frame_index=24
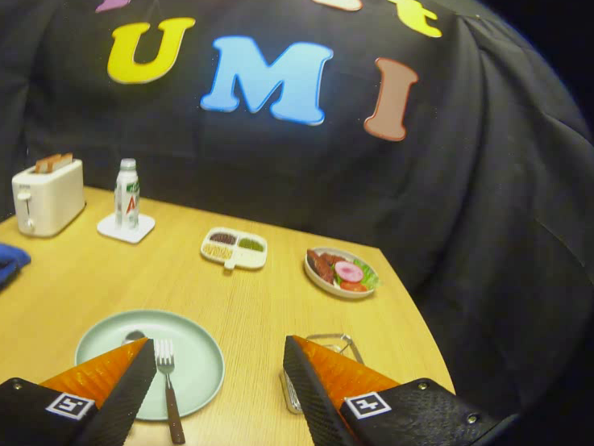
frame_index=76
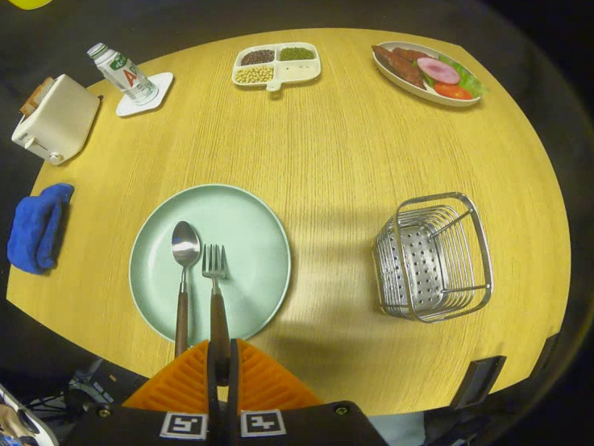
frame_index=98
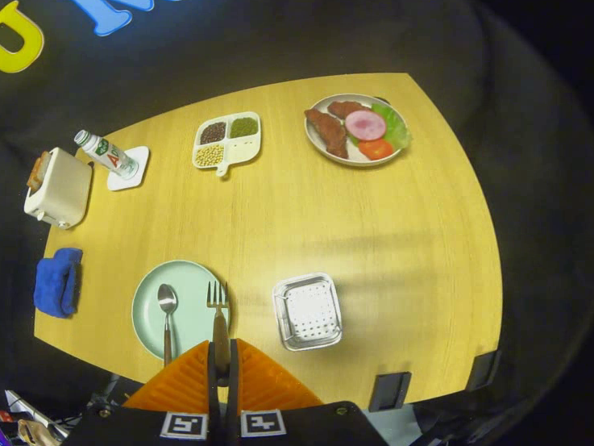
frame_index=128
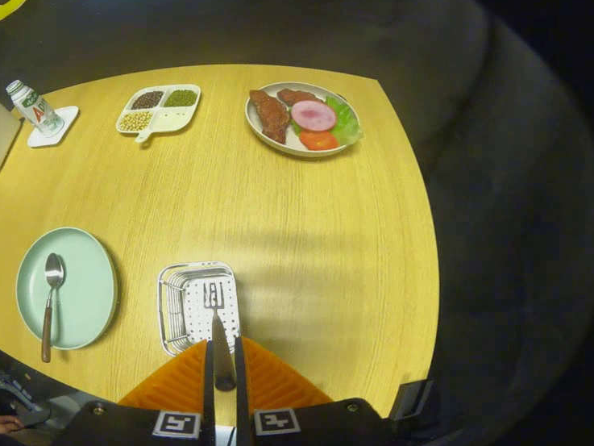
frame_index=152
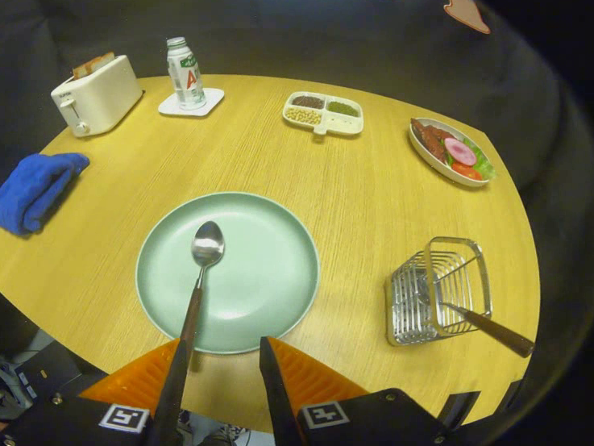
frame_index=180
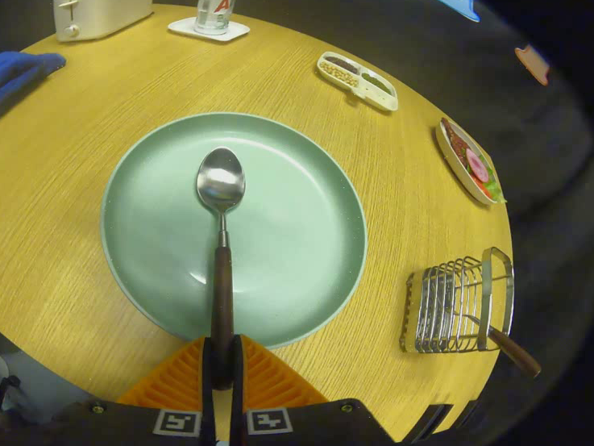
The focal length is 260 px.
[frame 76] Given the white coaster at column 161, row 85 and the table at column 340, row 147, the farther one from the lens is the white coaster.
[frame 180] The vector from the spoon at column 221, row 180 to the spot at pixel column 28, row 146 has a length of 0.206 meters.
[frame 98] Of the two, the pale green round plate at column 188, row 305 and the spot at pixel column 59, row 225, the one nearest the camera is the pale green round plate at column 188, row 305.
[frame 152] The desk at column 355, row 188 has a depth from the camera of 0.393 meters.
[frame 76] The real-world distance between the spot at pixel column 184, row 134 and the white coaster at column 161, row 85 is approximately 0.210 meters.
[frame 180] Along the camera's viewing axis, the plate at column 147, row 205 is 0.169 meters out.
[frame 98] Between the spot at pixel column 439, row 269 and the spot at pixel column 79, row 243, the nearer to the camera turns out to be the spot at pixel column 439, row 269.
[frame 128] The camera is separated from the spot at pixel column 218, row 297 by 0.298 meters.
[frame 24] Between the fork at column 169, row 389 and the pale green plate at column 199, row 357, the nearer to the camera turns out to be the fork.
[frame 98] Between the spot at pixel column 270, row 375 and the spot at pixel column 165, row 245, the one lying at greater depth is the spot at pixel column 165, row 245.
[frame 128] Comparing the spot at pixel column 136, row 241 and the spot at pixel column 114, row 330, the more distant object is the spot at pixel column 136, row 241.
